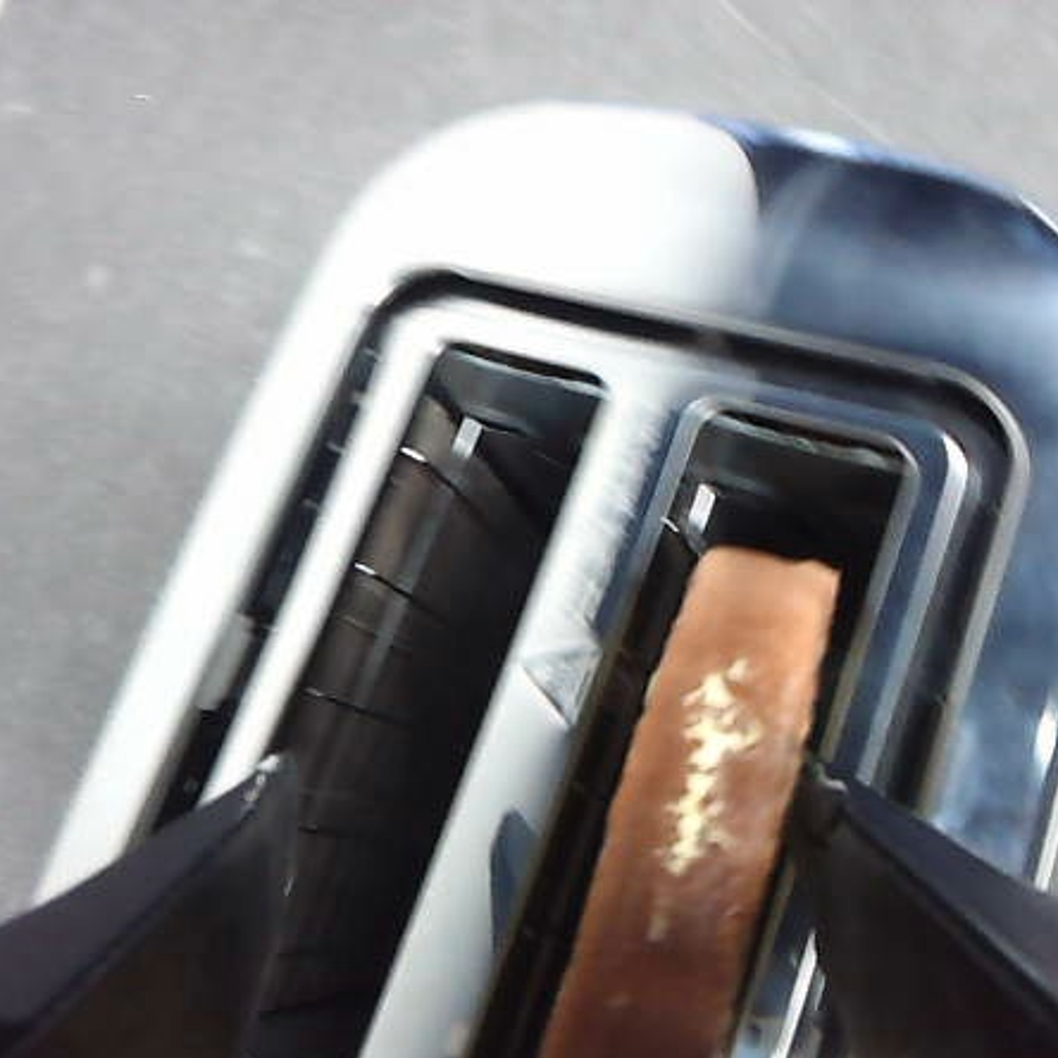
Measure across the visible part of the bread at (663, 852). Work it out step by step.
True size ≈ 2.1 cm
Edge pixels: (605, 835), (767, 883)
Size in the image = √((767 - 605)² + (883 - 835)²) = 169 px
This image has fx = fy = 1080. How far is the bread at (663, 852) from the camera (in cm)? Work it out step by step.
Distance from the camera = focal length × true size / size in the image = 1080 × 2.1 / 169 = 13.4 cm
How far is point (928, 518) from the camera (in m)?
0.173
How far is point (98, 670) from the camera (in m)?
0.412
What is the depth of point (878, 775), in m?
0.163
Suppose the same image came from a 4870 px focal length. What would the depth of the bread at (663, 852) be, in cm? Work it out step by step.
Distance from the camera = focal length × true size / size in the image = 4870 × 2.1 / 169 = 60.5 cm
